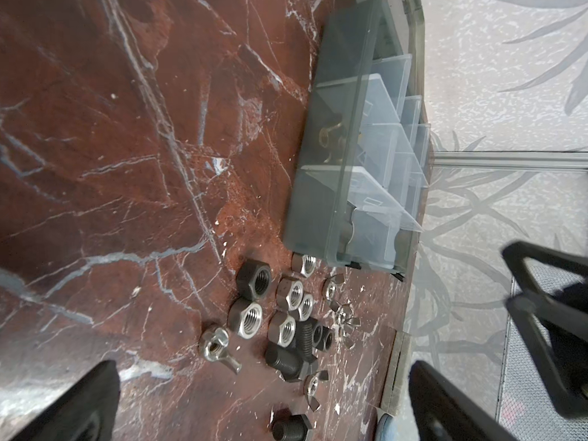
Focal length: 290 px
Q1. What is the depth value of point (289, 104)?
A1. 223 mm

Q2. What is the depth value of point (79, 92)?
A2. 103 mm

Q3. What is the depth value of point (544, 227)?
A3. 757 mm

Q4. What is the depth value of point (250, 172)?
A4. 194 mm

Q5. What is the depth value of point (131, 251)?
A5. 130 mm

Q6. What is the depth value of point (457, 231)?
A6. 825 mm

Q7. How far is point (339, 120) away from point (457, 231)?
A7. 733 mm

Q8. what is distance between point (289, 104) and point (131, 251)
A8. 154 mm

